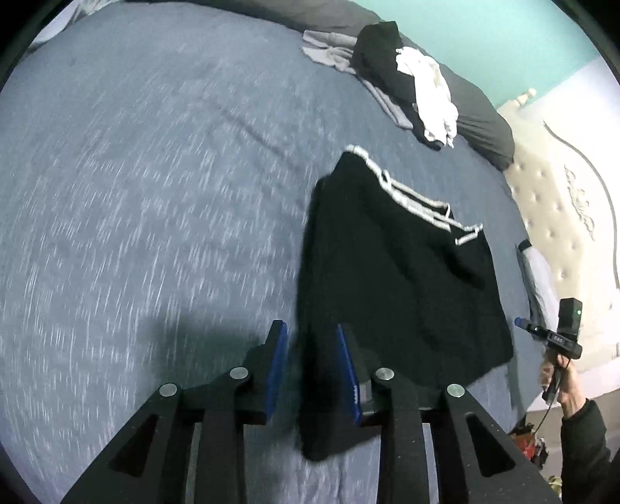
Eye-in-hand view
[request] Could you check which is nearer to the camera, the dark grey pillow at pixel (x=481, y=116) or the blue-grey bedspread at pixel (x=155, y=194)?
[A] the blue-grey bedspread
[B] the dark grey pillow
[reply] A
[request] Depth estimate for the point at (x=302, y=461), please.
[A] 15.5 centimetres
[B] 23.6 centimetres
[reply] A
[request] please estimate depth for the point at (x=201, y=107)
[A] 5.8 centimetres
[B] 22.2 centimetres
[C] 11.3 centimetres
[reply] B
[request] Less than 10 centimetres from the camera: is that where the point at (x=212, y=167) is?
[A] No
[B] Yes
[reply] A
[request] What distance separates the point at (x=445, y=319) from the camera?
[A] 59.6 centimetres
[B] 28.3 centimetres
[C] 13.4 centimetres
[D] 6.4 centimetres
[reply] B
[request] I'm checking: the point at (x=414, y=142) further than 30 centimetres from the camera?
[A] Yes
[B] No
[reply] A
